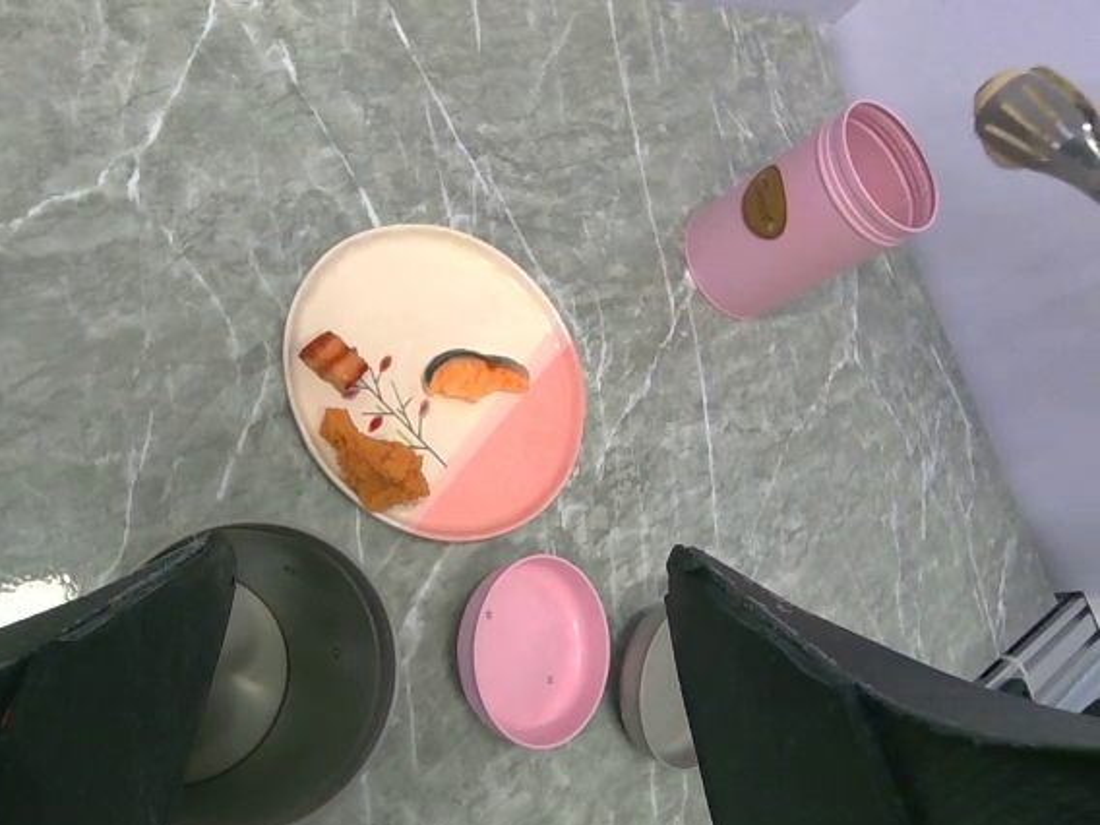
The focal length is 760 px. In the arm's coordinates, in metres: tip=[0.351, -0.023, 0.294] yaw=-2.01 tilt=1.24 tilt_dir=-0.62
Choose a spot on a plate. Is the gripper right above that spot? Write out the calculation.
Plate: pixel (409, 295)
Spot straight below the gripper: (210, 652)
Offset right in the picture ≈ 0.094 m
Offset up in the picture ≈ 0.228 m
Picture right, in the arm's axes = (cos(yaw), sin(yaw)) = (cos(-2.01), sin(-2.01)) = (-0.425, -0.905)
Picture up, in the arm's axes = (-sin(yaw), cos(yaw)) = (0.905, -0.425)
Move = offset right × picture right + offset up × picture up = 0.094 × (-0.425, -0.905) + 0.228 × (0.905, -0.425) = (0.166, -0.182) m
Goal = tip + move = (0.351, -0.023) + (0.166, -0.182) = (0.517, -0.205) m
Distance to move = √(0.166² + (-0.182)²) = 0.246 m
Lined up (within 0.02 m)? 0.246 ≥ 0.02, so no
